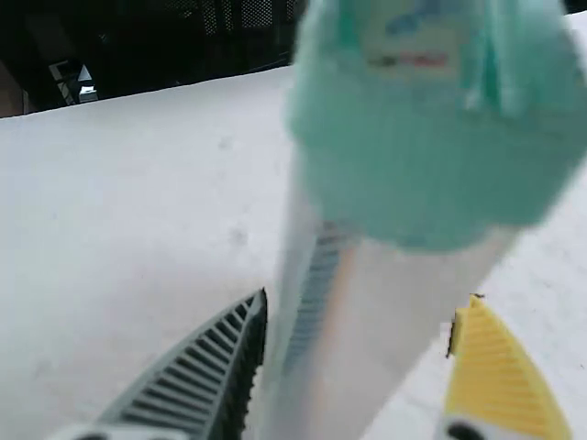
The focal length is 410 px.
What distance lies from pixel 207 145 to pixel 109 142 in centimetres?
9.3

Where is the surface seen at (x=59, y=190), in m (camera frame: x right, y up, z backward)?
(-0.193, 0.027, -0.345)

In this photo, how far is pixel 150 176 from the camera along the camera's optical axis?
35.4 cm

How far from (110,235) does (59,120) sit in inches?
7.11

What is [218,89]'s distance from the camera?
17.65 inches

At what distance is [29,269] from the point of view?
11.43 inches

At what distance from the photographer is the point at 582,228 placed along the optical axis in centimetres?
30.3

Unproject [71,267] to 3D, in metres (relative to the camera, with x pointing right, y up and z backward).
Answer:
(-0.155, -0.031, -0.291)

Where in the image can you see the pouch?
(431,128)

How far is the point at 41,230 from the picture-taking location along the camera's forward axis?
0.315 meters

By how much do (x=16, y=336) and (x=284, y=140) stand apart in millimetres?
254

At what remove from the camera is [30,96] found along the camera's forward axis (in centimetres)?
137.1

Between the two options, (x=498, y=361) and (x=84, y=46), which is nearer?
(x=498, y=361)

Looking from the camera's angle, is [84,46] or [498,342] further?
[84,46]

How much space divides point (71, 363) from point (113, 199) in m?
0.138

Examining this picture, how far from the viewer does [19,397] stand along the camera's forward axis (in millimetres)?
230

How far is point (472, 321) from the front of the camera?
0.119 m

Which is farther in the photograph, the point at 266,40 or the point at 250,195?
the point at 266,40
